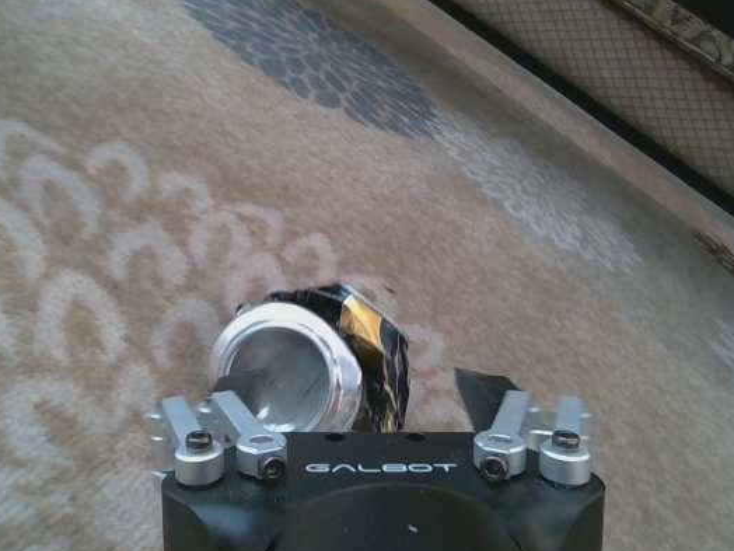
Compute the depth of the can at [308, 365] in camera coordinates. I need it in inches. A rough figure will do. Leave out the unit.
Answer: 9
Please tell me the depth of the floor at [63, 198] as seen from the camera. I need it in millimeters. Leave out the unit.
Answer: 270
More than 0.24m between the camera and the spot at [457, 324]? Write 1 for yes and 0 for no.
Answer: 1
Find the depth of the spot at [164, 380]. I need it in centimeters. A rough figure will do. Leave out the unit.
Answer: 23
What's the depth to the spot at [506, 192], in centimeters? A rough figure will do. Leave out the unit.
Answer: 65
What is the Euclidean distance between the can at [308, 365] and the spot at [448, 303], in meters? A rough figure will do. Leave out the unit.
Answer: 0.19
